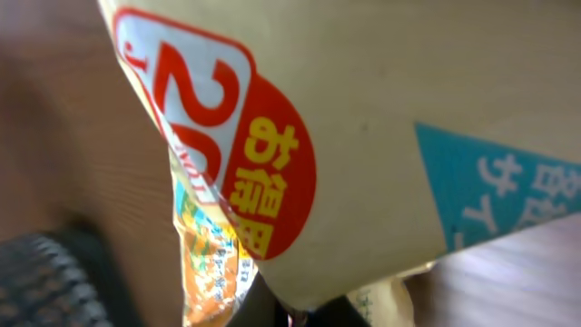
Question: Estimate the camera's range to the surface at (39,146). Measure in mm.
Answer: 462 millimetres

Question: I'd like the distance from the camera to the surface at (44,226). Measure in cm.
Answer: 64.3 centimetres

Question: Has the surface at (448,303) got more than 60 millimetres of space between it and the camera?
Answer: yes

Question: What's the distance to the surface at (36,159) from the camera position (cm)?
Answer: 49.8 centimetres

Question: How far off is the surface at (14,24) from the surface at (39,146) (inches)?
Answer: 7.9 inches

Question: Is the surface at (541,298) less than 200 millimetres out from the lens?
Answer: yes

